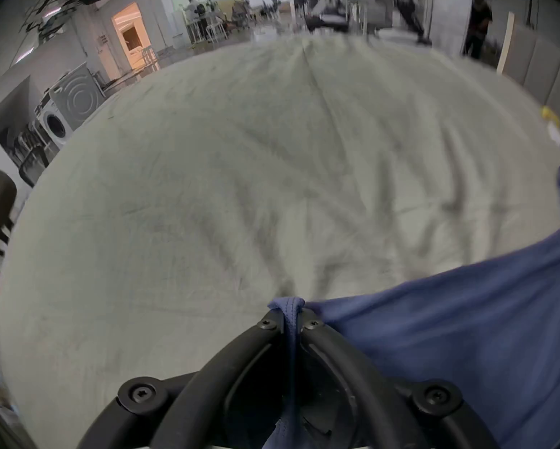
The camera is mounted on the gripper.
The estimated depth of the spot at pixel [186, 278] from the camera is 13.3 cm.
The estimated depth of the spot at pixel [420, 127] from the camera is 18.2 cm.
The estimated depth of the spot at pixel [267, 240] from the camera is 13.9 cm.
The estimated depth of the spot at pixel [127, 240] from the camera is 15.7 cm.
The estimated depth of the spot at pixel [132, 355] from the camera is 10.6 cm.
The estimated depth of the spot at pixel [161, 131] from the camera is 24.8 cm.
